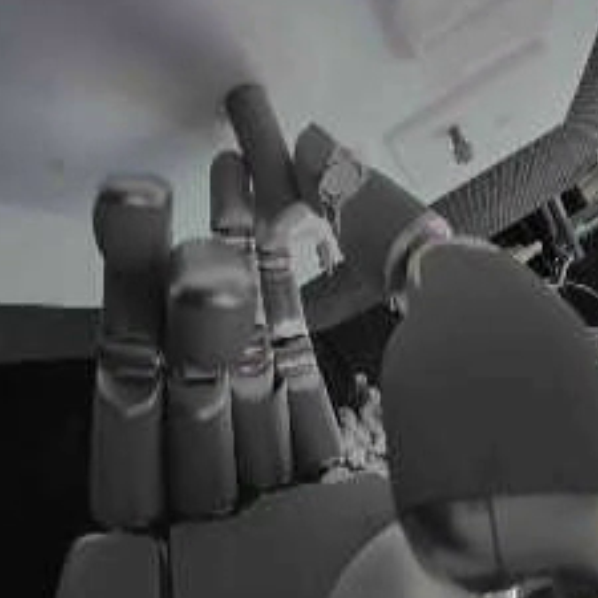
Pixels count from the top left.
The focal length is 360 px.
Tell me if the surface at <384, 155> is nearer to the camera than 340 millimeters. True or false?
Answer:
true
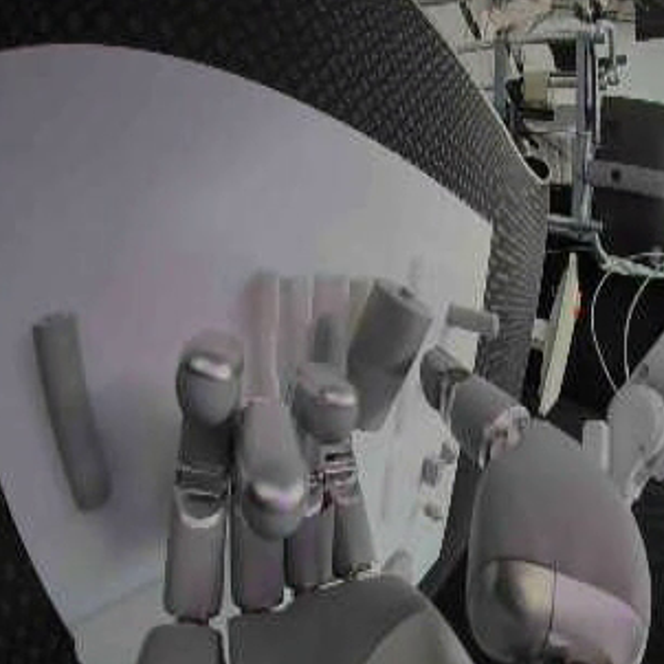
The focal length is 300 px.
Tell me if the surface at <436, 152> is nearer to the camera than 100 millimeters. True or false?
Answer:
false
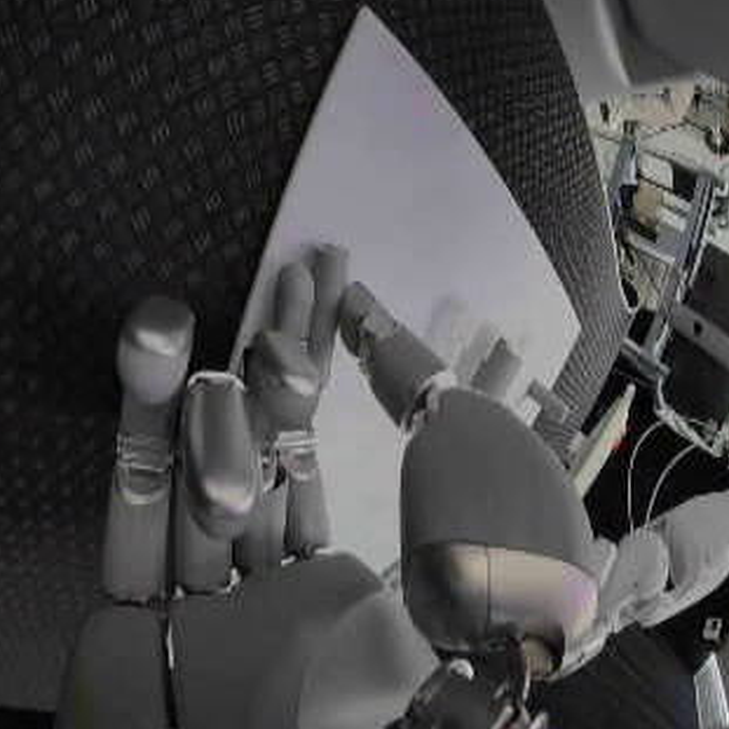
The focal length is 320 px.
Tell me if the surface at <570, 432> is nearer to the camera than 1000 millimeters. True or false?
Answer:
true
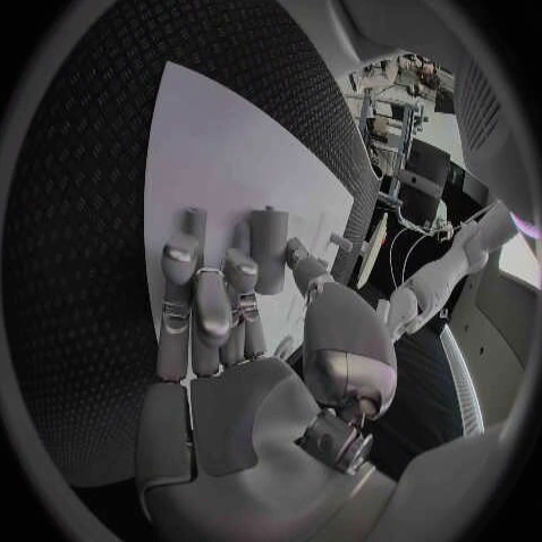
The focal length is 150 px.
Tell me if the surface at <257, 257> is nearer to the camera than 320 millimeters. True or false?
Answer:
true
